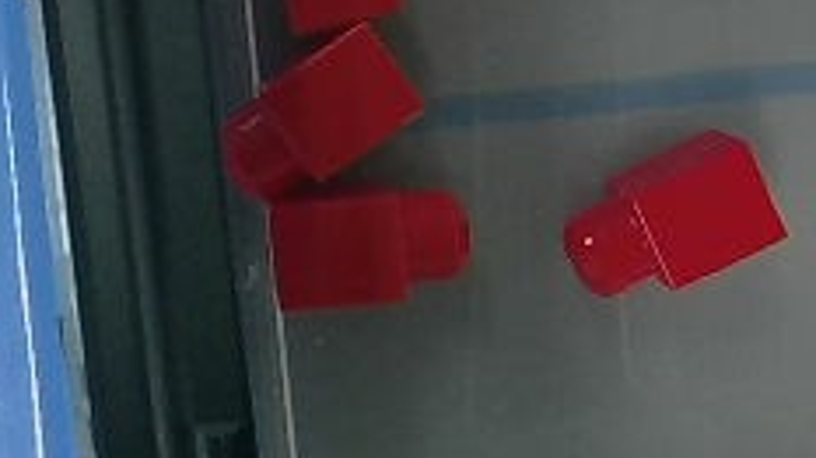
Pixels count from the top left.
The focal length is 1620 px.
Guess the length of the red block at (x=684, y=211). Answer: That's around 59 mm.
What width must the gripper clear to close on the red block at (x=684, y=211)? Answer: Best guess: 36 mm.
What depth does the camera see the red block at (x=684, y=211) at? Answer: I'd say 465 mm.
